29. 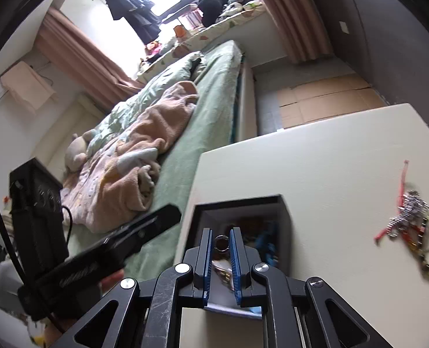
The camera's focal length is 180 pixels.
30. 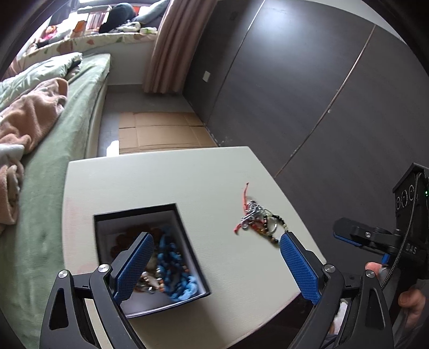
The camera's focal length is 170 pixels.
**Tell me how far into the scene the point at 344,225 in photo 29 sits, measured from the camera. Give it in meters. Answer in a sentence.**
The depth is 0.150 m.

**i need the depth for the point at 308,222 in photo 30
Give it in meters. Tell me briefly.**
Somewhere near 0.648 m.

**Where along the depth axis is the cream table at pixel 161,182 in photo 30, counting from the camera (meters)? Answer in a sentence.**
It's roughly 0.274 m from the lens.

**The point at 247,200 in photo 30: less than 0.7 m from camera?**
Yep

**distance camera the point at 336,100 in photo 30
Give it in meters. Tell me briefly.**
Close to 0.449 m.

